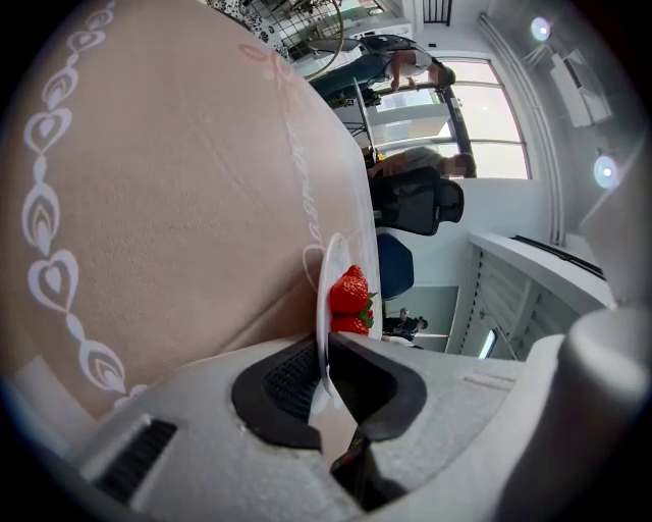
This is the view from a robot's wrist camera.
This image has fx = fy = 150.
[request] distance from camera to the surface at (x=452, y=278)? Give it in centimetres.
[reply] 292.1 cm
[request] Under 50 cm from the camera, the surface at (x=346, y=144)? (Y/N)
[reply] Y
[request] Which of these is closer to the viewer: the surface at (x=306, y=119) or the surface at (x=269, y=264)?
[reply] The surface at (x=269, y=264)
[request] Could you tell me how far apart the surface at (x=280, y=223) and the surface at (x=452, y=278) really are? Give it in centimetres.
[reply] 409.6 cm
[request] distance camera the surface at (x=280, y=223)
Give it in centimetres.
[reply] 10.0 cm
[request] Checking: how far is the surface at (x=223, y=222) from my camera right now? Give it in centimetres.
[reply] 6.4 cm
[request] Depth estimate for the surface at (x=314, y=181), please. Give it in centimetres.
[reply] 14.2 cm
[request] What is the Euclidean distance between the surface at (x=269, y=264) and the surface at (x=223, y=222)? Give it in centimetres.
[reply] 3.6 cm
